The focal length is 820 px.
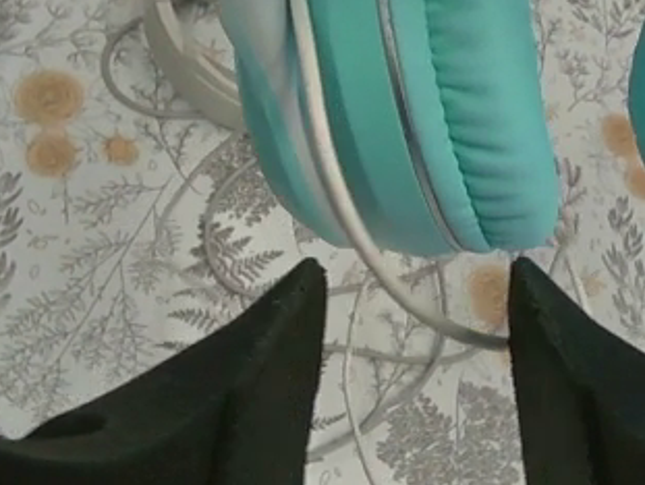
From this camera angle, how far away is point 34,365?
451 mm

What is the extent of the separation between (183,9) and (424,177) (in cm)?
46.6

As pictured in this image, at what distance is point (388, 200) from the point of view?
14.2 cm

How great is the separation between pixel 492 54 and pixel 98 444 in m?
0.084

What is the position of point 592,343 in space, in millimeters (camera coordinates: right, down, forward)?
(34, 13, 100)

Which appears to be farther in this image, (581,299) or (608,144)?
(608,144)

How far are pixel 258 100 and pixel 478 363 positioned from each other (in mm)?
387

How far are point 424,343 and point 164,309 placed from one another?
15.3 cm

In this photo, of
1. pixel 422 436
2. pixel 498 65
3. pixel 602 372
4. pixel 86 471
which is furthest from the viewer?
pixel 422 436

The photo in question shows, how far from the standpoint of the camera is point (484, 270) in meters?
0.526

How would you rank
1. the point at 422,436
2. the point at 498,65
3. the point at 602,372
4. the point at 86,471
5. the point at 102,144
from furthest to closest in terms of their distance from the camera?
the point at 102,144 → the point at 422,436 → the point at 498,65 → the point at 602,372 → the point at 86,471

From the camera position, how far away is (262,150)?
0.150m

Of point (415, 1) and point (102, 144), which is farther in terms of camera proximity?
point (102, 144)

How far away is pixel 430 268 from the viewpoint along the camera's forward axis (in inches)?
20.45

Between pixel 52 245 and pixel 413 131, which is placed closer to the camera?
pixel 413 131

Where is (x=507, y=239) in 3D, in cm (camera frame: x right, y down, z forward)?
(3.5, -0.1, 15.0)

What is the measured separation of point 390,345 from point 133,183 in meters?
0.182

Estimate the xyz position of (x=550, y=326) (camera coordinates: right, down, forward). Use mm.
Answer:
(30, 11, 106)

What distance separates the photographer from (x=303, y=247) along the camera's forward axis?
509 mm

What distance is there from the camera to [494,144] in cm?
13.0

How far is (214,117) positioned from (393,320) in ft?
0.553

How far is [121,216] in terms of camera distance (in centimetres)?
49.4

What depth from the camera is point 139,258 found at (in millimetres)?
486
